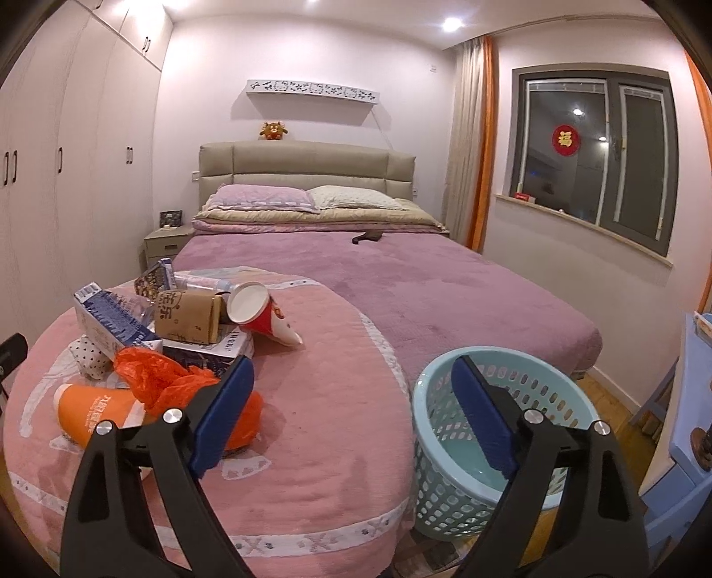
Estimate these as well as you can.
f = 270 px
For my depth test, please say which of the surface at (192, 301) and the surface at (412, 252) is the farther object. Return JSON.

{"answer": "surface at (412, 252)"}

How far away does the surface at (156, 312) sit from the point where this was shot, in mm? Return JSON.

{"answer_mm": 237}

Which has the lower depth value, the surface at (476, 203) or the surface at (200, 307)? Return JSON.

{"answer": "surface at (200, 307)"}

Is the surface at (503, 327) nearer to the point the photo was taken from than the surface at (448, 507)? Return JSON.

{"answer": false}

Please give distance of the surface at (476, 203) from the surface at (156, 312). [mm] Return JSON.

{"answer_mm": 2483}

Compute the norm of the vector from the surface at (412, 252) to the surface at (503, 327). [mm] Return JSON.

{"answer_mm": 728}

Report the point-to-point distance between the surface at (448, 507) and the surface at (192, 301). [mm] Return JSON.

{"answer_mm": 353}

